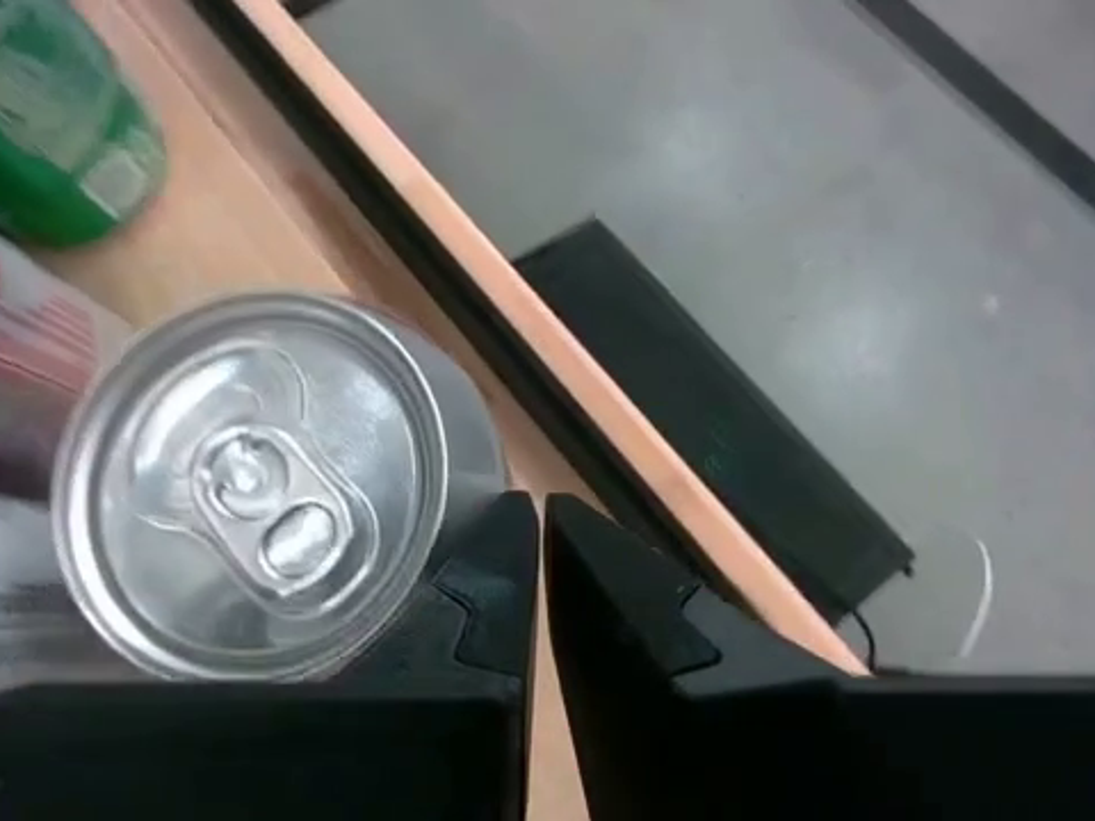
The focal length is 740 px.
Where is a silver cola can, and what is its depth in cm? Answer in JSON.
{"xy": [281, 452], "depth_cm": 11.2}
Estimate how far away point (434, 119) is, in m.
1.43
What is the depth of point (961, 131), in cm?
131.6
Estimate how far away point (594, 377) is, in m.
0.37
